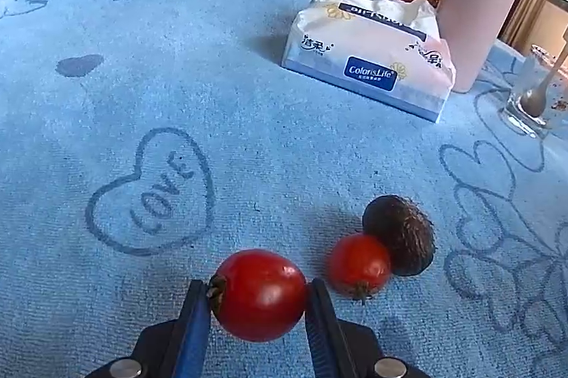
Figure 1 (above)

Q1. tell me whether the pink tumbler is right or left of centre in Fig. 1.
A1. right

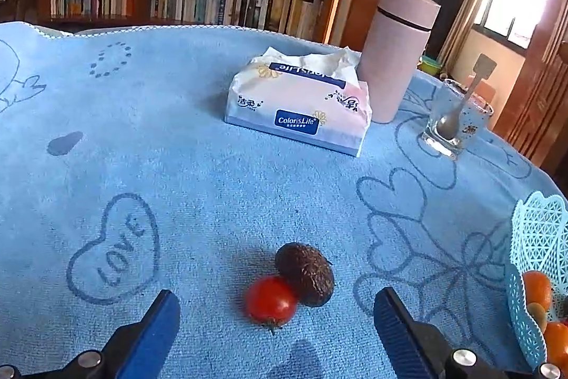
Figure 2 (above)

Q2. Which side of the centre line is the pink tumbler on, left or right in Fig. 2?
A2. right

